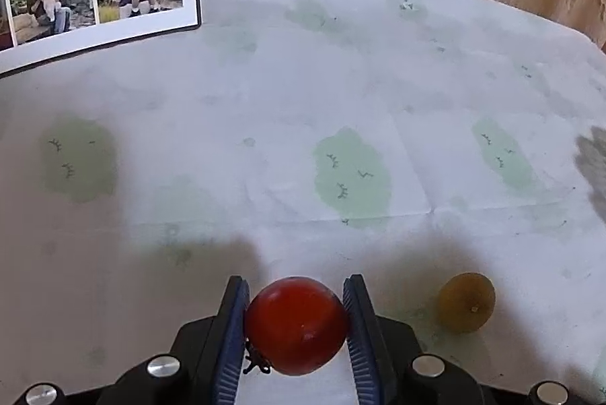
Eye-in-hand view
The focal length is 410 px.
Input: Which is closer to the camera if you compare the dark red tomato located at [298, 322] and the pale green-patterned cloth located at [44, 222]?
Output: the dark red tomato
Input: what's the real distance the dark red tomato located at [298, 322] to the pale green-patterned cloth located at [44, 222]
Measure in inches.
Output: 5.6in
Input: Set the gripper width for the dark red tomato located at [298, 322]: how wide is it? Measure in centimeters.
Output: 2.6cm
